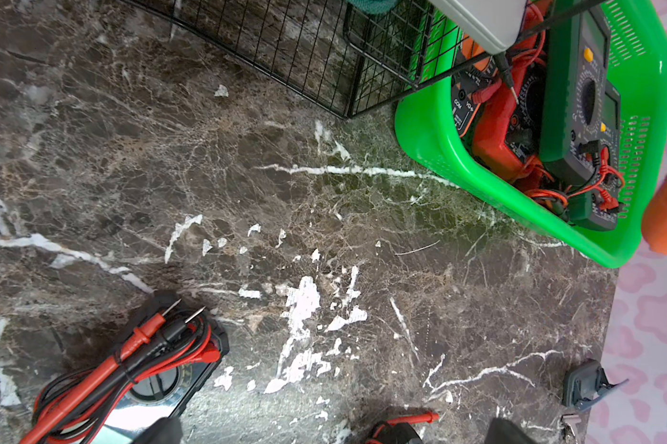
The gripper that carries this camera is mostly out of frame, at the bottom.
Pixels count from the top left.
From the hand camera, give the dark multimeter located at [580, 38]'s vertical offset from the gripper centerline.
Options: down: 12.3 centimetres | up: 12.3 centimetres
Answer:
up: 12.3 centimetres
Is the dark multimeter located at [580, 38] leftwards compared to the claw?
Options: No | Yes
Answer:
No
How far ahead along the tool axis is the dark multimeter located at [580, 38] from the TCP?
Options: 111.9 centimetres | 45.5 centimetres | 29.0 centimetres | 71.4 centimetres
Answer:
29.0 centimetres
